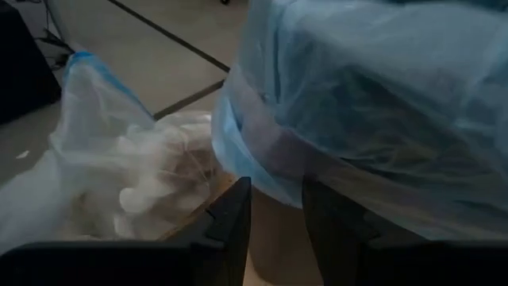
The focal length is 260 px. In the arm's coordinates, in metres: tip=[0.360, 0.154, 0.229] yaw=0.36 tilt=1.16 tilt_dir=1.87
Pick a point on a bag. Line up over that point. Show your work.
Bag: pixel (99, 191)
Where the gripper would land: (276, 199)
Offset right in the image ≈ -0.157 m
Offset up in the image ≈ 0.096 m
Image right, in the arm's axes = (cos(yaw), sin(yaw)) = (cos(0.36), sin(0.36)) = (0.936, 0.352)
Image up, in the arm's axes = (-sin(yaw), cos(yaw)) = (-0.352, 0.936)
Move = offset right × image right + offset up × image up = -0.157 × (0.936, 0.352) + 0.096 × (-0.352, 0.936) = (-0.181, 0.035) m
New position = tip + move = (0.360, 0.154) + (-0.181, 0.035) = (0.179, 0.189) m
Length of the move = √((-0.181)² + 0.035²) = 0.184 m
Lined up to begin with (within 0.02 m)? 0.184 ≥ 0.02, so no
